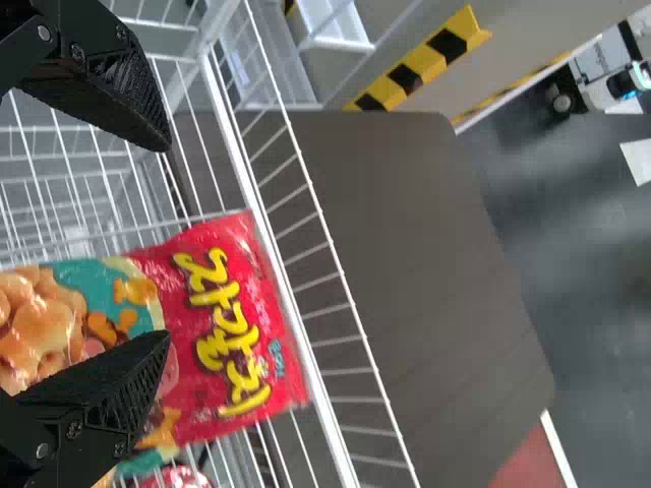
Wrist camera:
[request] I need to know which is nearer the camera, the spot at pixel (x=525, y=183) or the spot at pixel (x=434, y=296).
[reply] spot at pixel (x=434, y=296)
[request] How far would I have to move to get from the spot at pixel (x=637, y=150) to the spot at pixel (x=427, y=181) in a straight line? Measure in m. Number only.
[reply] 5.70
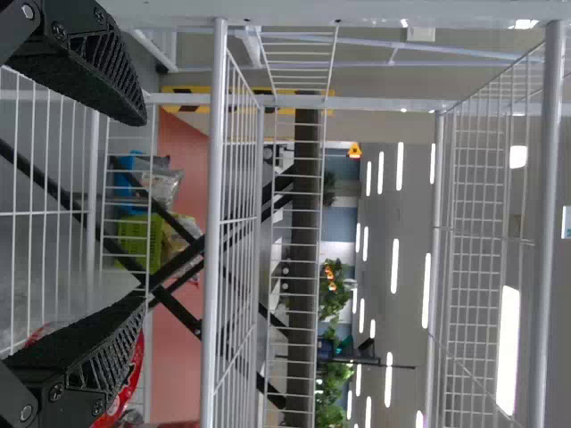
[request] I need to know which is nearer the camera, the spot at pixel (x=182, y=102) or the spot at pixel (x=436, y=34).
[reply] spot at pixel (x=182, y=102)
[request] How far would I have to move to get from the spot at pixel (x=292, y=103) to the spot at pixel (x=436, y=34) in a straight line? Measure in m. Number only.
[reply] 1.29
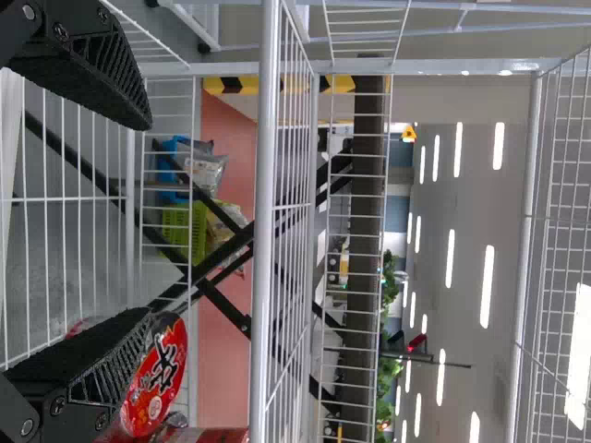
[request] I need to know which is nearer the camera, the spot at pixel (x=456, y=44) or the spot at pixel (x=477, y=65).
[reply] spot at pixel (x=477, y=65)
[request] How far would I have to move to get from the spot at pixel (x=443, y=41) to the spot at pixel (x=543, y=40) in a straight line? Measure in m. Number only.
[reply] 0.34
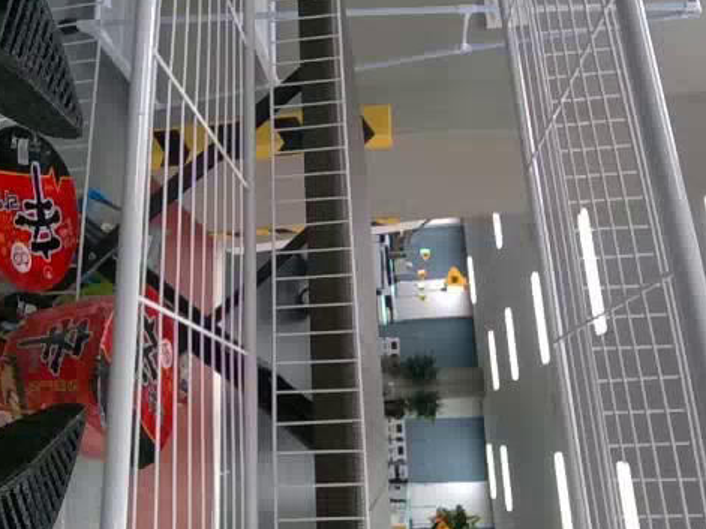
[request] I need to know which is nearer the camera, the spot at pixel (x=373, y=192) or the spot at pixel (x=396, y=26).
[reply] spot at pixel (x=396, y=26)
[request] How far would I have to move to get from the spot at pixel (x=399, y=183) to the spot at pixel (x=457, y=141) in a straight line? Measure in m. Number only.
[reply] 0.32
